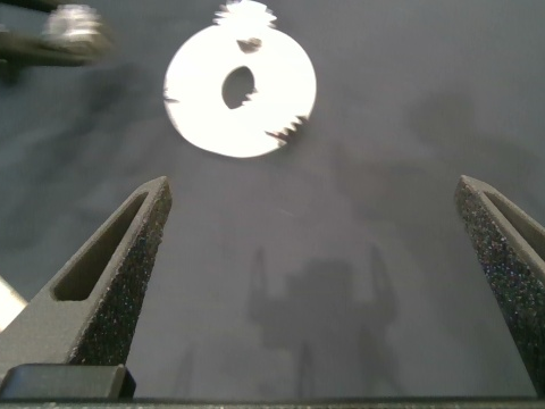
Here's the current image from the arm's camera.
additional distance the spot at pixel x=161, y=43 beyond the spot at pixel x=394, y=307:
3 in
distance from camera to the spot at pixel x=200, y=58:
15 in
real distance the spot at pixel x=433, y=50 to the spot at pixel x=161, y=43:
11 in
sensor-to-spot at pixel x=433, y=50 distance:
14 in
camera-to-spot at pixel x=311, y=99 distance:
14 in
